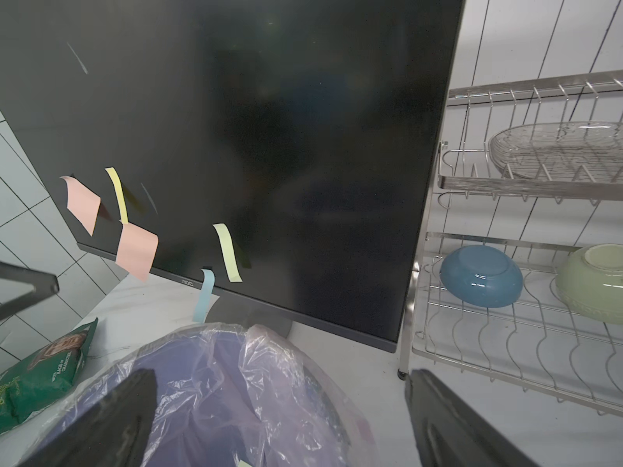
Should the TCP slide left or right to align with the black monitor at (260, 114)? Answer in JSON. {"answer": "left"}
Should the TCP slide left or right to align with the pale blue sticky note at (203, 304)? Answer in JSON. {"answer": "left"}
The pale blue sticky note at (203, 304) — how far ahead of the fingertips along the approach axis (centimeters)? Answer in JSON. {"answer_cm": 22.1}
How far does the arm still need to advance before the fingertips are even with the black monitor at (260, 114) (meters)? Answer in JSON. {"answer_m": 0.174}
